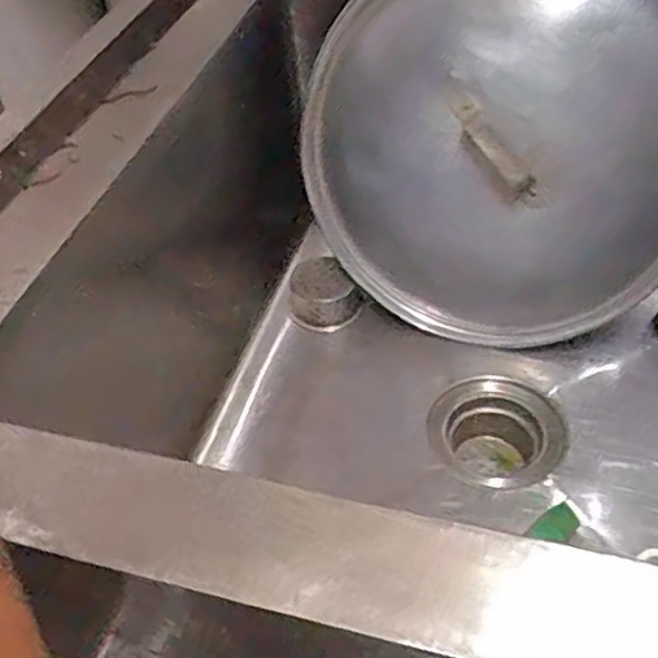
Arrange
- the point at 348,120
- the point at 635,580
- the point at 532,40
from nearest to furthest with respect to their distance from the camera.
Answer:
the point at 635,580, the point at 532,40, the point at 348,120

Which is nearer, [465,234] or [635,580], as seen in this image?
[635,580]

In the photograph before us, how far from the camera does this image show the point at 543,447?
67.1cm

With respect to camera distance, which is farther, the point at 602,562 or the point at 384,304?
the point at 384,304

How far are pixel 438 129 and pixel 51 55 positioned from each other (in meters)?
1.255

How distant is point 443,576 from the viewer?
0.286 meters

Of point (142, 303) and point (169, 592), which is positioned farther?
point (142, 303)

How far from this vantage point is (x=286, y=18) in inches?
26.15

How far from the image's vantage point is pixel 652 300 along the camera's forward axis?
69.5cm

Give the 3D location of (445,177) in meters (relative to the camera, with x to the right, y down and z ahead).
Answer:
(0.099, -0.129, 0.657)

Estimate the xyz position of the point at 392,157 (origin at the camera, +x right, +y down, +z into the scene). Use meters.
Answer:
(0.056, -0.151, 0.679)

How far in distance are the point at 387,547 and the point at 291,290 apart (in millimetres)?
468

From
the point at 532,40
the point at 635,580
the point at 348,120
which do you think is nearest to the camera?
the point at 635,580

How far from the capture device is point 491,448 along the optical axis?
0.695m

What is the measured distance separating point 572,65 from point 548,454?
320 millimetres

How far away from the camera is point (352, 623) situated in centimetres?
27.6

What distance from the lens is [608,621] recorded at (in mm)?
266

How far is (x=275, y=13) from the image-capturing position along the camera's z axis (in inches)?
26.18

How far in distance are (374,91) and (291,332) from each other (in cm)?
23.5

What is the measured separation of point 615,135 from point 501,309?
176mm

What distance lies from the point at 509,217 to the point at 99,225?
0.384 metres

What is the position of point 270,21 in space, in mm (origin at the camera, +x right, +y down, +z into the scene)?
(-51, -269, 670)

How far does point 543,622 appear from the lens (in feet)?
0.879
